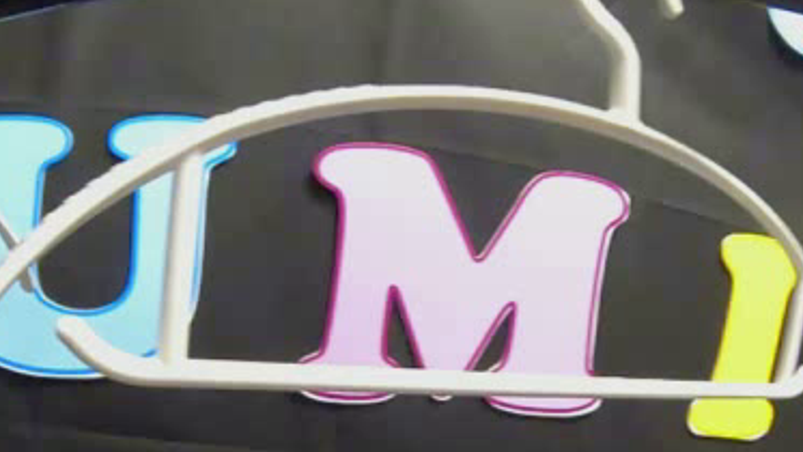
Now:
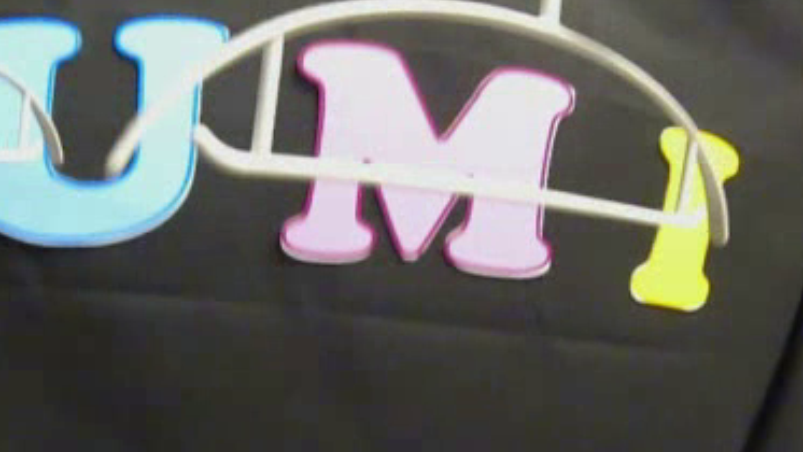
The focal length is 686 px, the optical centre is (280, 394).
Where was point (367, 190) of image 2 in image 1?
[393, 321]
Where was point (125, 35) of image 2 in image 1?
[121, 135]
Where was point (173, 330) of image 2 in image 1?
out of view
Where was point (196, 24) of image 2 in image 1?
[202, 124]
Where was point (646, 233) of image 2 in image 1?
[706, 359]
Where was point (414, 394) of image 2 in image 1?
out of view
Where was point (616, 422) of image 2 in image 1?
out of view
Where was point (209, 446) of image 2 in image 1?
out of view
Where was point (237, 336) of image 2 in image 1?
out of view
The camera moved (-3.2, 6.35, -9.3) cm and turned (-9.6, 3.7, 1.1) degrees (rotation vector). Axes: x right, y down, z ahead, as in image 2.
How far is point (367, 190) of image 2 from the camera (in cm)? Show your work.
Same point in image 1: (393, 321)
Lens distortion: too large to triangulate
Estimated depth ≈ 78.0 cm
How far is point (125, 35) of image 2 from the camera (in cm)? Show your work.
Same point in image 1: (121, 135)
Lens distortion: too large to triangulate
Estimated depth ≈ 67.4 cm
